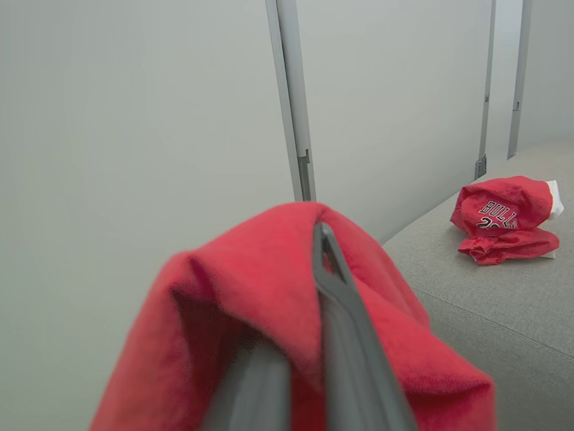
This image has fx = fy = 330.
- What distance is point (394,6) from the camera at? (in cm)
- 82.2 cm
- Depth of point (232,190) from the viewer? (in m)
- 0.643 m
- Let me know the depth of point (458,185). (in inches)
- 52.5 in
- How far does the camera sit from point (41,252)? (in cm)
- 46.8 cm
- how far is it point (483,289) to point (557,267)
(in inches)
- 4.5 in
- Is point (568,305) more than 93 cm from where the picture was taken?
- no
